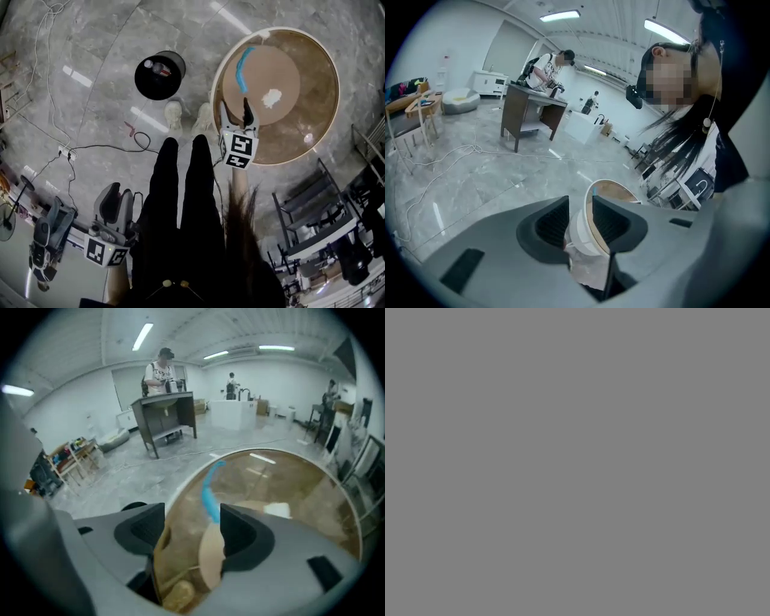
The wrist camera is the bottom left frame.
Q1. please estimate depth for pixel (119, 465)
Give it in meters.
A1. 1.123 m

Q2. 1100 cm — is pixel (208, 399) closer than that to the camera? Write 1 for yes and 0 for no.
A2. 1

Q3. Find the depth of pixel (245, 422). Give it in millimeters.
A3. 1676 mm

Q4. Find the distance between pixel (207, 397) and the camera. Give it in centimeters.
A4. 460.2 cm

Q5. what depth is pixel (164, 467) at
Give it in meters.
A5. 0.973 m

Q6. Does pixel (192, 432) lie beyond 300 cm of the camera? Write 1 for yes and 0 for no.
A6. 0

